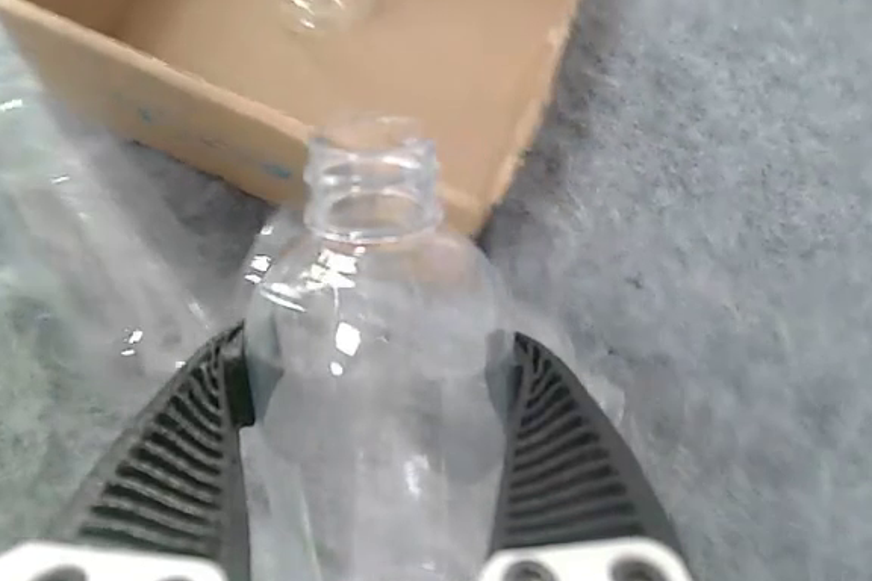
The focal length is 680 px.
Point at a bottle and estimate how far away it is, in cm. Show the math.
Location: (377, 339)
Edge pixels: (247, 357), (510, 357)
Span in the image = 510 - 247 = 263 px
Real span ≈ 4.6 cm
Distance from the camera = focal length · real span / span in the image = 680 · 4.6 / 263 = 11.9 cm
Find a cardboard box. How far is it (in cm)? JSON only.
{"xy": [143, 14], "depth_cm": 26.6}
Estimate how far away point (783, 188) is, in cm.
25.7
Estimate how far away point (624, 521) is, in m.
0.084
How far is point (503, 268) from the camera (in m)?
0.234
